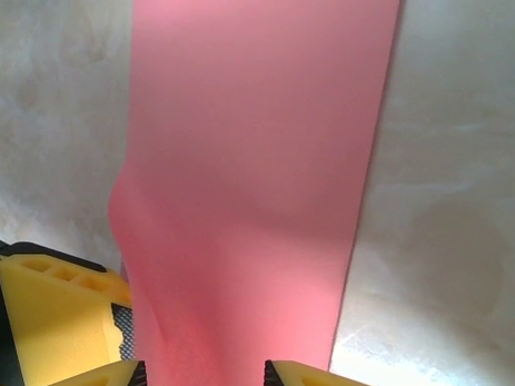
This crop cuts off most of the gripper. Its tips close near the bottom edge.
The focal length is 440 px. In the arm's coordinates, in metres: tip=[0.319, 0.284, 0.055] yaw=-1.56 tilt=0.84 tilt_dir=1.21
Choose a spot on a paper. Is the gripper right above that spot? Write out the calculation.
Paper: pixel (260, 144)
Going straight down, the gripper lands at: (317, 321)
Error right in the picture: about -0.020 m
Error up in the picture: about 0.049 m
Picture right, in the arm's axes = (cos(yaw), sin(yaw)) = (cos(-1.56), sin(-1.56)) = (0.011, -1.000)
Picture up, in the arm's axes = (-sin(yaw), cos(yaw)) = (1.000, 0.011)
Move = error right * picture right + error up * picture up = -0.020 * (0.011, -1.000) + 0.049 * (1.000, 0.011) = (0.049, 0.021) m
Goal = tip + move = (0.319, 0.284) + (0.049, 0.021) = (0.368, 0.305) m
Length of the move = sqrt(0.049^2 + 0.021^2) = 0.053 m
Lined up (within 0.02 m)? 0.053 >= 0.02, so no
